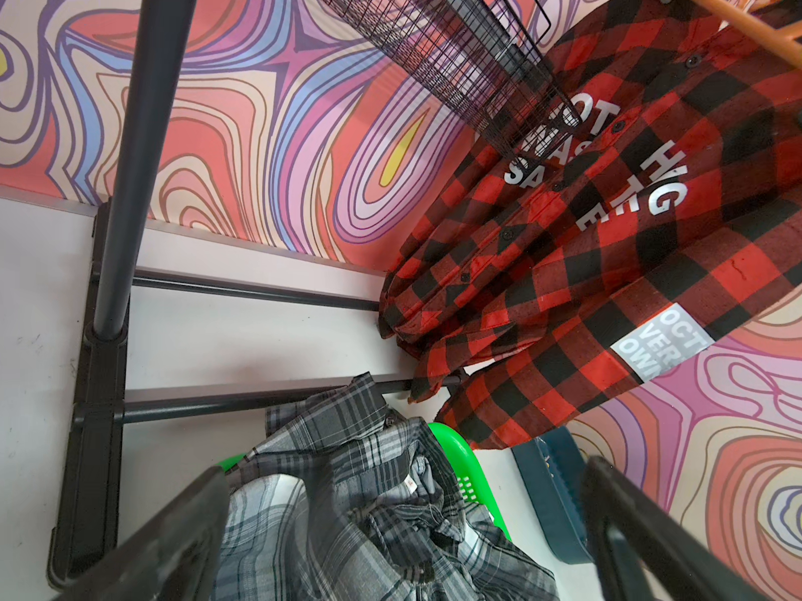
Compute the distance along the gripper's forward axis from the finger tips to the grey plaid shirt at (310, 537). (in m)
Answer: 0.086 meters
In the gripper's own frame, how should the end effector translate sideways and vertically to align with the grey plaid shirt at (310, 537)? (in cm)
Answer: left 6.0 centimeters, down 17.6 centimeters
